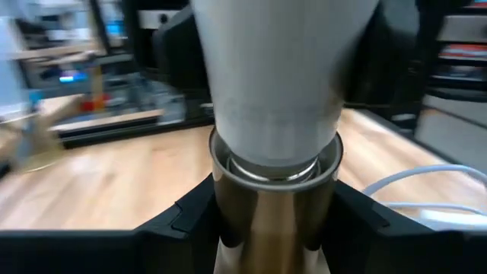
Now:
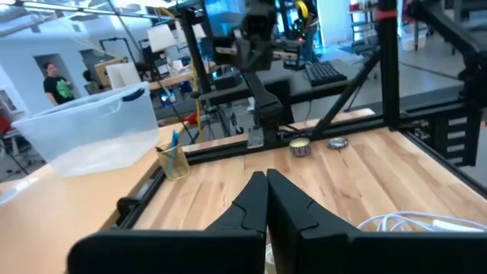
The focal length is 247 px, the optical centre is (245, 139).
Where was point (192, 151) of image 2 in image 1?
[75, 129]
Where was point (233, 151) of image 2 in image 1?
[138, 128]
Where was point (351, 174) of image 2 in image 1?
hidden
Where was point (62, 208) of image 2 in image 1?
out of view
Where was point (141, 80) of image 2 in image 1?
[24, 47]
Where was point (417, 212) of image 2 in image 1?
[413, 207]
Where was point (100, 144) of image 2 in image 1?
out of view
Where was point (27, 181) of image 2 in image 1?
out of view
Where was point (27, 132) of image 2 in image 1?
out of view
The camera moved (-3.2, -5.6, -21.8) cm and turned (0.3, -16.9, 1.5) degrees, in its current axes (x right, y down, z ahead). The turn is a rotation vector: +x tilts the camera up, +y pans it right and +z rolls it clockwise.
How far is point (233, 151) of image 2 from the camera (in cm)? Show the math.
Match in image 1: (138, 128)
Lens distortion: small
Without the rotation = (138, 128) rotated by (-0.3, 16.9, -1.5) degrees = (217, 132)
Disparity in y = 132 - 151 = -19 px
Pixels from centre = 132 - 139 = -7 px
Depth = (focal length * move down - pixels from centre * move ahead) / disparity = (247 * (-5.6) - (-7) * (-21.8)) / (-19) = (-1383.2 - 152.6) / (-19) = -1535.8 / (-19) = 80.8 cm
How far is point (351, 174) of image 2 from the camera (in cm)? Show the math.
Match in image 1: hidden, so can't triangulate
Depth ~ 58.4 cm
